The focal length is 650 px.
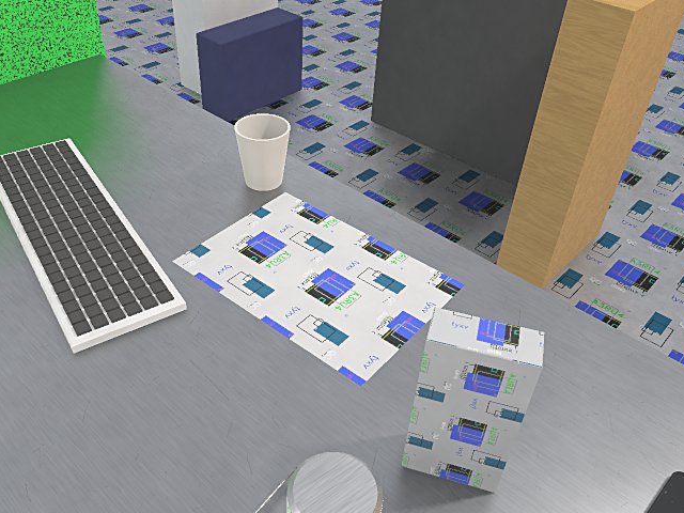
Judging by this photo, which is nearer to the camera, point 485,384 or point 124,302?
point 485,384

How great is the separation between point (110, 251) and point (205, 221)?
0.138 metres

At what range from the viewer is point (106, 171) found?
95.4 centimetres

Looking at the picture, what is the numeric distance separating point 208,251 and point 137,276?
0.336 ft

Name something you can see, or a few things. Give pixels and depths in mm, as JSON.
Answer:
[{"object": "keyboard", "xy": [80, 245], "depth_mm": 793}, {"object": "cup", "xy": [263, 153], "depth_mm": 886}, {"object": "box", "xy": [471, 397], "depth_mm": 518}]

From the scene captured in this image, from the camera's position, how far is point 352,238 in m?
0.860

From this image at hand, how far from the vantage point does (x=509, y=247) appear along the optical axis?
6.676 ft

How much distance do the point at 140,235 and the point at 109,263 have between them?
0.081m

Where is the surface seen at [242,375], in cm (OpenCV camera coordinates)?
(-10.4, 12.4, 67.1)

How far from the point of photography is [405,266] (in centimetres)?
82.2

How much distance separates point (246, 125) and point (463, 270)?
369 mm

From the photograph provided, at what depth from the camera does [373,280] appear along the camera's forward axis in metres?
0.798

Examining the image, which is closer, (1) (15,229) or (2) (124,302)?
(2) (124,302)

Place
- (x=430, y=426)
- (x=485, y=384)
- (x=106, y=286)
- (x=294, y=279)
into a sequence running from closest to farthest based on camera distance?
(x=485, y=384), (x=430, y=426), (x=106, y=286), (x=294, y=279)

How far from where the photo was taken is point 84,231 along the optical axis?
81.4cm

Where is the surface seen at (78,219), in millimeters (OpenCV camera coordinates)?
(-343, -48, 832)

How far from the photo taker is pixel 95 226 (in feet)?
2.703

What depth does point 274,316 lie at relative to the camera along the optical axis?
0.740 m
